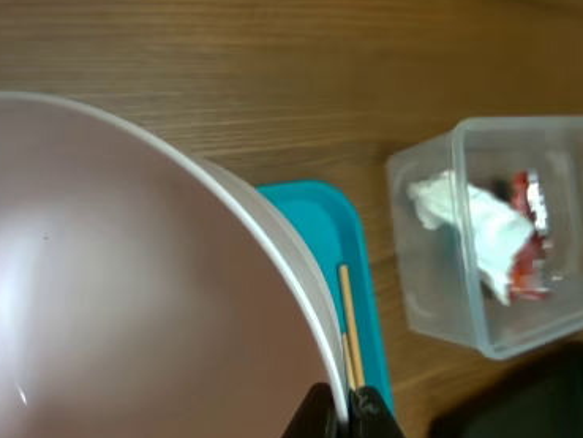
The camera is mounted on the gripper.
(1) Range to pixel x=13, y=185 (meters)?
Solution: 0.130 meters.
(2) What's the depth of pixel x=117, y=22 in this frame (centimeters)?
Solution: 36.2 centimeters.
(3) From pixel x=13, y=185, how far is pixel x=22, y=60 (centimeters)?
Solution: 24.1 centimeters.
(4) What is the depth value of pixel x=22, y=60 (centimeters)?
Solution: 33.2 centimeters.
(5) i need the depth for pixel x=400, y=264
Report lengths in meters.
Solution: 0.460 meters.
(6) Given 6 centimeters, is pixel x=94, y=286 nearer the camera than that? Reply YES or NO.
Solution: NO.
